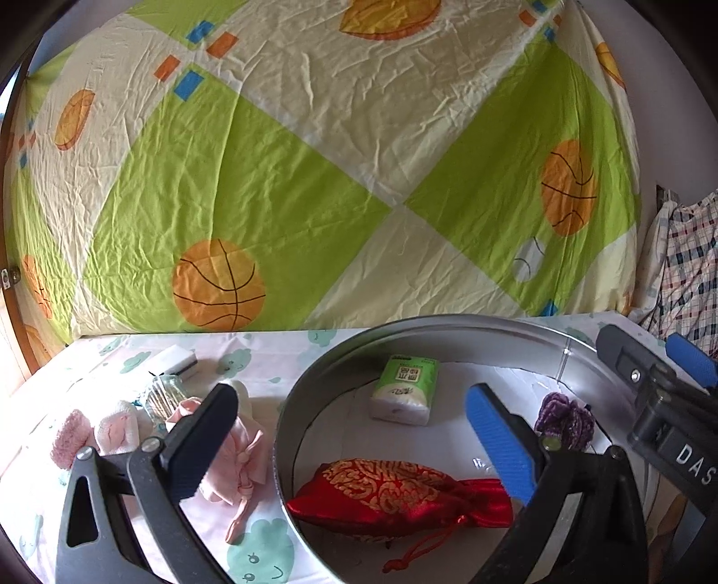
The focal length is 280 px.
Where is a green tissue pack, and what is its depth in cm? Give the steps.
Pixel: (404, 389)
Edges: (375, 384), (434, 394)
Size in pixels = sqrt((434 - 375)^2 + (394 - 384)^2) = 60 px
Physical size ≈ 5.0 cm
Depth = focal length * physical size / size in pixels = 280 * 5.0 / 60 = 23.3 cm
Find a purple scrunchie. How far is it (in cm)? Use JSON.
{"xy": [563, 420], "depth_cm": 14.9}
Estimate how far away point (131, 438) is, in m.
0.148
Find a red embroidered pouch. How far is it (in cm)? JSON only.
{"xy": [395, 492], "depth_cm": 10.9}
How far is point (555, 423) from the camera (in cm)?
15.2
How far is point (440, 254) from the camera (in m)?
0.359
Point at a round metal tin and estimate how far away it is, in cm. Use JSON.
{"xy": [287, 431], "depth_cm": 15.5}
